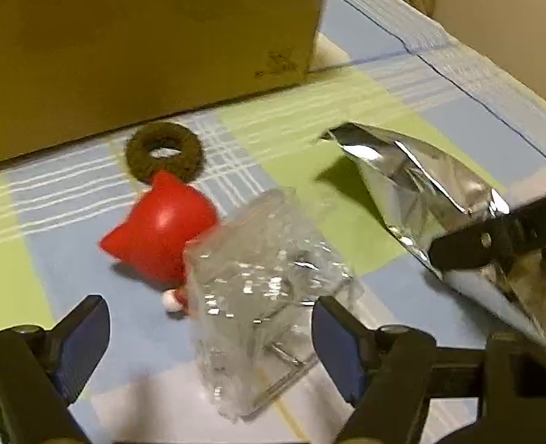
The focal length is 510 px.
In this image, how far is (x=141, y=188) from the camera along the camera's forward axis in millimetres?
281

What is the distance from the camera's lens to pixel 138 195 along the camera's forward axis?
0.910ft

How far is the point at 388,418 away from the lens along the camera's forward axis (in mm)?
72

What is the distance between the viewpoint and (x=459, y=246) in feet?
0.74

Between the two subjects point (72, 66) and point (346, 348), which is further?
point (72, 66)

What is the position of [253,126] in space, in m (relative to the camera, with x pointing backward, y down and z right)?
(-0.337, -0.064, -0.012)

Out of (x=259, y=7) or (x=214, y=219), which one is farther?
(x=259, y=7)

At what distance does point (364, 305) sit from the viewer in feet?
0.83

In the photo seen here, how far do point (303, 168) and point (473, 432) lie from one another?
0.853ft

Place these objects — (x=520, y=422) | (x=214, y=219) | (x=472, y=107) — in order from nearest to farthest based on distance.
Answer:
(x=520, y=422) < (x=214, y=219) < (x=472, y=107)

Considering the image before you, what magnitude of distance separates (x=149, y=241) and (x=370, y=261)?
0.397 feet

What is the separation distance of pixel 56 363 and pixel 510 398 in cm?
8.3

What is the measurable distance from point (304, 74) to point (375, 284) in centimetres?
18.3

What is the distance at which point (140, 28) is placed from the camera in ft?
0.85

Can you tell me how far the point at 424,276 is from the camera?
27.3cm

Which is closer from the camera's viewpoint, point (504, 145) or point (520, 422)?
point (520, 422)

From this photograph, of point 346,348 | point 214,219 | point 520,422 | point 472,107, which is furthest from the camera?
point 472,107

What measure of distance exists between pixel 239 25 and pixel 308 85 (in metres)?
0.10

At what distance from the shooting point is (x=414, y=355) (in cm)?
9.3

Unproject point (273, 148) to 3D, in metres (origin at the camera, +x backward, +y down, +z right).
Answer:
(-0.326, -0.047, 0.001)

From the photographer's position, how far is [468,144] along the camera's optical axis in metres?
0.37

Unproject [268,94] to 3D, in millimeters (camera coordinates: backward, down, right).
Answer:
(-365, -92, -2)

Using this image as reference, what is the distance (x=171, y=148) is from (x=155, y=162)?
2.7 cm
